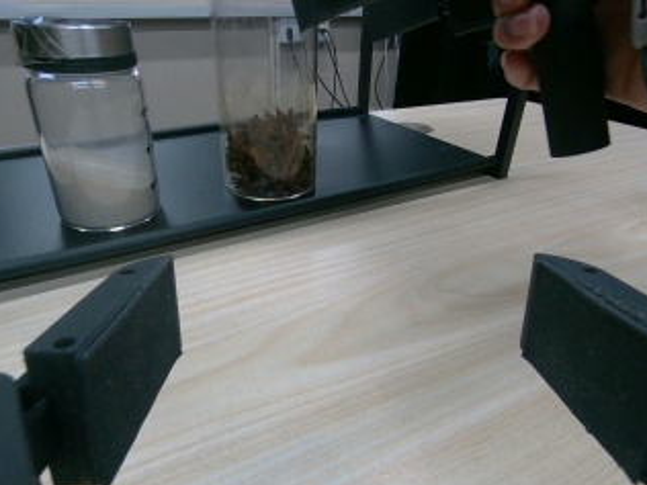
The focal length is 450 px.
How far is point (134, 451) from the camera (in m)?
0.144
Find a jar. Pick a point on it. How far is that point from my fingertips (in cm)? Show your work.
Where the fingertips would meet: pixel (352, 275), depth ≈ 11.4 cm
Jar: pixel (78, 58), depth ≈ 21.1 cm
Ahead = object depth − fingertip depth = 21.1 − 11.4 = 9.7 cm
Right of the fingertips ≈ -12.2 cm
Down from the fingertips ≈ -9.7 cm
Straight-line distance = √(ahead² + right² + down²) = √(9.7² + (-12.2)² + (-9.7)²) = 18.4 cm
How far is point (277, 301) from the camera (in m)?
0.216
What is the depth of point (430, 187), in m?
0.344
